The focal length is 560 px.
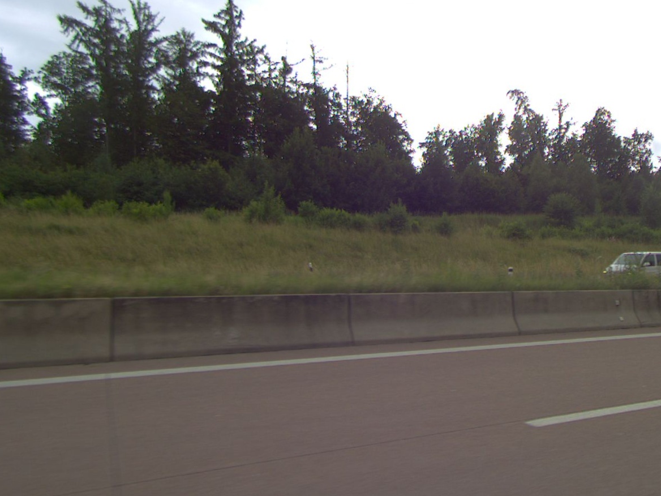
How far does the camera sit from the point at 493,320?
33.9 feet

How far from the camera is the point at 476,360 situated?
7494 millimetres

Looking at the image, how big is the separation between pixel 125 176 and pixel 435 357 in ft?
182

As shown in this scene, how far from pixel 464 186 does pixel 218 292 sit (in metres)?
64.1

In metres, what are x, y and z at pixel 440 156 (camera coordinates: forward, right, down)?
(66.75, 13.47, -10.70)

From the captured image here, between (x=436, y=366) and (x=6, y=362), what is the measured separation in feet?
17.4

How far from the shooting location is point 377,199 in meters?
63.1

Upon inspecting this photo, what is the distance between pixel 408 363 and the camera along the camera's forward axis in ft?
24.1

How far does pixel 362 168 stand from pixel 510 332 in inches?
2193

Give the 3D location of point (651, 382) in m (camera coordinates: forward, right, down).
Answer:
(6.06, 3.74, 1.51)

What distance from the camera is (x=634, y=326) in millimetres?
10883

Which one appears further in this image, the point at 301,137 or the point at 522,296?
the point at 301,137

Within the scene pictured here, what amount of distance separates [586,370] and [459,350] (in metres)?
2.03

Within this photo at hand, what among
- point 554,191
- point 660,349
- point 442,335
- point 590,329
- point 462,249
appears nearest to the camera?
point 660,349

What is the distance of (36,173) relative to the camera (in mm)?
54370

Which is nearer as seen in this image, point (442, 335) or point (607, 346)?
point (607, 346)

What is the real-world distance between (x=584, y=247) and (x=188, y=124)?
2305 inches

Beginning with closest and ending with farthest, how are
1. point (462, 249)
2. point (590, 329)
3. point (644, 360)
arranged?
point (644, 360) < point (590, 329) < point (462, 249)

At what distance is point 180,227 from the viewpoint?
35545 millimetres

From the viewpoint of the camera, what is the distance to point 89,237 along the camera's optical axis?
106 feet

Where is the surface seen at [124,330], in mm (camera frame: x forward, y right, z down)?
(8140, -2792, 1085)

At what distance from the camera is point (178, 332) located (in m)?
8.38

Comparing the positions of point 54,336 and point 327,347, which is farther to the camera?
point 327,347
